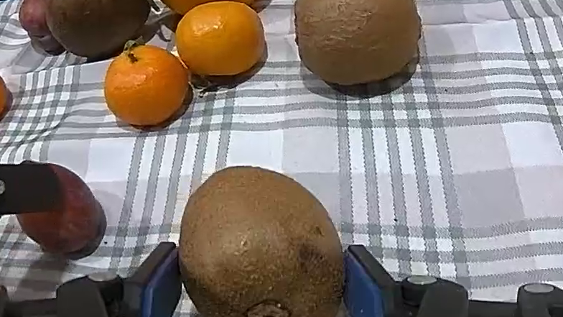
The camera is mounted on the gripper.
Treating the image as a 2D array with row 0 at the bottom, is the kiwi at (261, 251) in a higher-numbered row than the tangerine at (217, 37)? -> no
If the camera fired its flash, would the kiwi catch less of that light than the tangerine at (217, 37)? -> no
